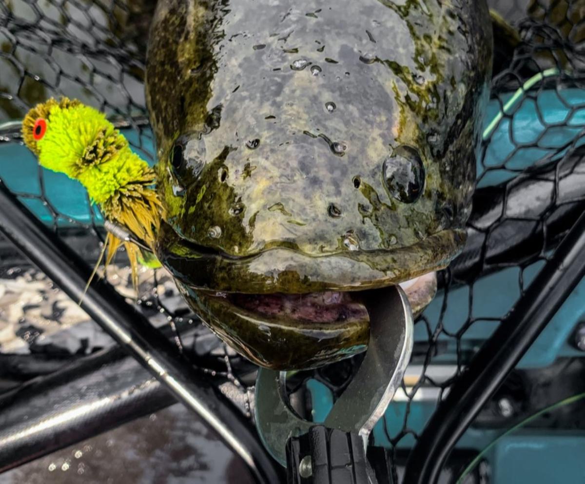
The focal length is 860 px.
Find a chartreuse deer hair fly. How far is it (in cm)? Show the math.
Pixel: (97, 169)
Edge pixels: (43, 102), (154, 241)
Apparent size = √((154 − 43)² + (241 − 102)²) = 178 px
Actual size ≈ 5.5 cm
Depth = focal length × actual size / apparent size = 860 × 5.5 / 178 = 26.6 cm
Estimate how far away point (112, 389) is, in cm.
28.9
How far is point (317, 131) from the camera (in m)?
0.238
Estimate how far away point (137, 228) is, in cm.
26.7
